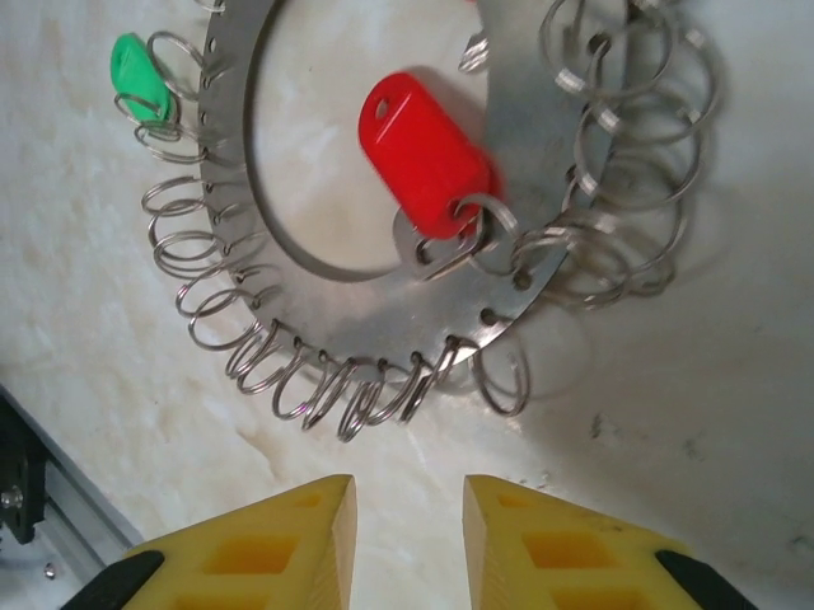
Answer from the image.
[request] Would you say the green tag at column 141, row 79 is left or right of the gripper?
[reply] left
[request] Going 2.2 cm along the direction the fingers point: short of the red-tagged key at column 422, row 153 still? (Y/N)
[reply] Y
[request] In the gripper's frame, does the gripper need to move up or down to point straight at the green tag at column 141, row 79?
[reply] up
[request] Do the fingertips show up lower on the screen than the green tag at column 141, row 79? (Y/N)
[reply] Y
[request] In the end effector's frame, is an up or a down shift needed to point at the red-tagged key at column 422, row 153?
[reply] up
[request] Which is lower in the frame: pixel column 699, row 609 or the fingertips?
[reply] pixel column 699, row 609
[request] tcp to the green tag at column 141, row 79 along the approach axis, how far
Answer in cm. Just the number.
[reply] 13.6
